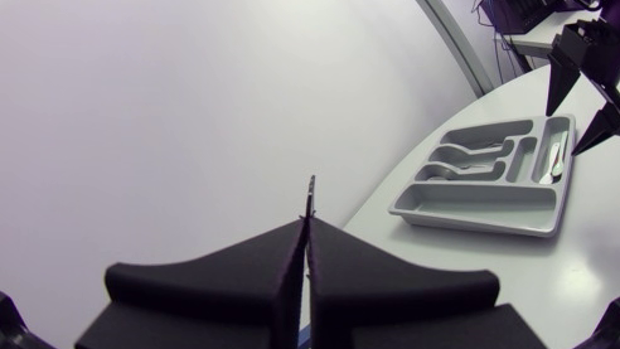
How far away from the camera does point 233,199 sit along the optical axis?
2.233 feet

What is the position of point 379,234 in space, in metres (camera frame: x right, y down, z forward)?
(0.162, 0.142, 0.641)

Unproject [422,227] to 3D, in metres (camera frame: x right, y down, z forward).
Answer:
(0.232, 0.112, 0.552)

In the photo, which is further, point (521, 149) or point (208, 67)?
point (208, 67)

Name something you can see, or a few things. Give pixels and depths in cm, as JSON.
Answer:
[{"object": "grey drawer organizer", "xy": [487, 202], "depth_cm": 45.2}]

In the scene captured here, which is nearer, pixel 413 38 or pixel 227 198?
pixel 227 198

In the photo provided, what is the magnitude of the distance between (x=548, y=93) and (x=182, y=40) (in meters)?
0.78

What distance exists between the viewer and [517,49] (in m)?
0.99

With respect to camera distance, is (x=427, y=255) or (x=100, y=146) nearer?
(x=427, y=255)

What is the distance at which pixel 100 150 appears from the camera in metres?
0.54

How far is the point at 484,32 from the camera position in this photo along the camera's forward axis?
1.26m

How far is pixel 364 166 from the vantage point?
2.786ft

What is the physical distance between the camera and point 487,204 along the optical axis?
0.45m

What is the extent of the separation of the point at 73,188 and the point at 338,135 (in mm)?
730

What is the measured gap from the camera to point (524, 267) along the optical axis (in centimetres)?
30.2

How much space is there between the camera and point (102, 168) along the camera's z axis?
545 mm

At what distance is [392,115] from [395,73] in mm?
159

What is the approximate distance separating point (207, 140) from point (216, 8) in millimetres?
382
